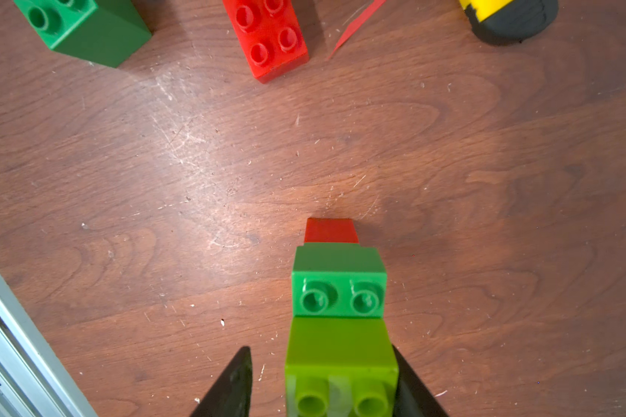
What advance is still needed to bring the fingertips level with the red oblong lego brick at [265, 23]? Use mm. About 94 millimeters
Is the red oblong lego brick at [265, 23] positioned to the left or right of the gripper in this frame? Left
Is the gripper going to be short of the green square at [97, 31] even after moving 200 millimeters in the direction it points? No
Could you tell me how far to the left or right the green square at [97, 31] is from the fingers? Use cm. Left 10.7 centimeters
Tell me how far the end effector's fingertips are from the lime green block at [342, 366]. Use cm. About 2.5 centimeters
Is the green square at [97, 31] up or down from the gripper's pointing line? Up
